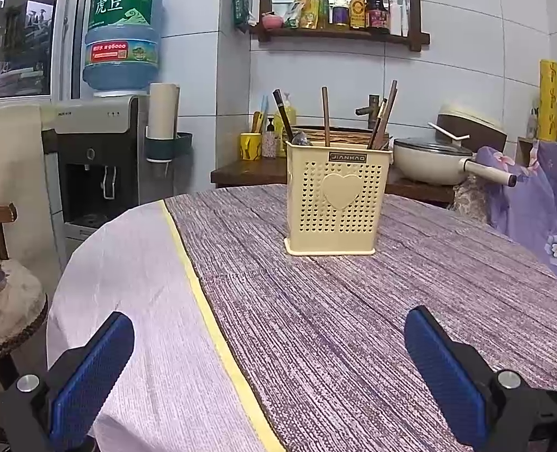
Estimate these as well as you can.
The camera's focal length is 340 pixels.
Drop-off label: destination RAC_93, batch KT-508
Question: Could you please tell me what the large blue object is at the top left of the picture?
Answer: It is a large water bottle sitting on a water dispenser.

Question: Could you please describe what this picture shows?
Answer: A gripper's two blue-padded fingers reach over a cloth-covered table holding a cream utensil holder, with a water dispenser, a white lidded pan and a shelf of bottles behind it.

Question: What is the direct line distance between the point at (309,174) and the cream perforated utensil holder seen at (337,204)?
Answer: approximately 2.3 inches

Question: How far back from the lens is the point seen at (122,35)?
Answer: approximately 31.8 inches

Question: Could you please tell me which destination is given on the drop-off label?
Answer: The destination is RAC_93.

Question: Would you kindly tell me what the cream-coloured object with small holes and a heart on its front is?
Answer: It is a plastic utensil holder with chopsticks in it.

